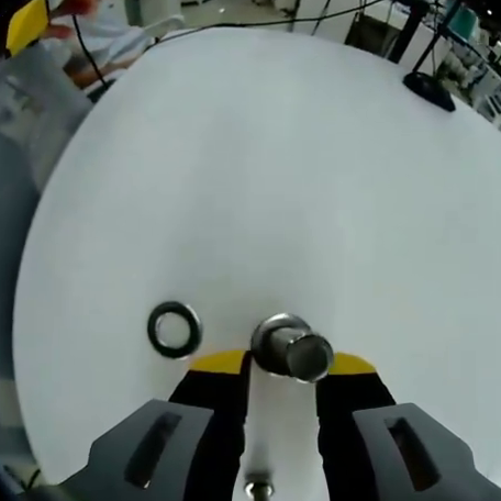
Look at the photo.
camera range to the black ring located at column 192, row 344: 124 millimetres
